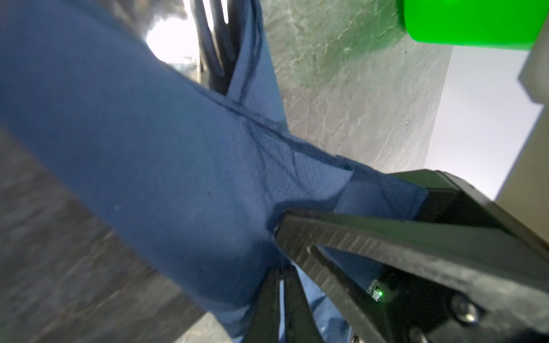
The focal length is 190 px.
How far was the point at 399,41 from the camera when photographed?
153 millimetres

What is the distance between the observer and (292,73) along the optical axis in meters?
0.085

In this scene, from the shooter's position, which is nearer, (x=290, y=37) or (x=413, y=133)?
(x=290, y=37)

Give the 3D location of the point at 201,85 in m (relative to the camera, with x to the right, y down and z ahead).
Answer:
(-0.024, -0.024, 0.060)

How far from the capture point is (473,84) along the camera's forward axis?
0.328 metres

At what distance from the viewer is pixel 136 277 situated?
0.061m

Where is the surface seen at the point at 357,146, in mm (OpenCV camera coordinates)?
(61, -16, 149)

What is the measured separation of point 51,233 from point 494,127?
545mm

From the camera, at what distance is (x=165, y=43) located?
0.051 m

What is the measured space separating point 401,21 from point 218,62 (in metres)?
0.158

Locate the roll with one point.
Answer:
[149, 149]

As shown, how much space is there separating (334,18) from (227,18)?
0.061 meters

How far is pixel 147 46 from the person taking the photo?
0.162 feet

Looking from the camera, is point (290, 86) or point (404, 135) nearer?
point (290, 86)

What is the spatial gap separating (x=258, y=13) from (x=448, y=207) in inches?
4.32

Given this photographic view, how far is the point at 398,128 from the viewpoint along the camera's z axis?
0.693ft

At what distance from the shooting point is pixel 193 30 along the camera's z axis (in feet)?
0.180

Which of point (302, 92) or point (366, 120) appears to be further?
point (366, 120)
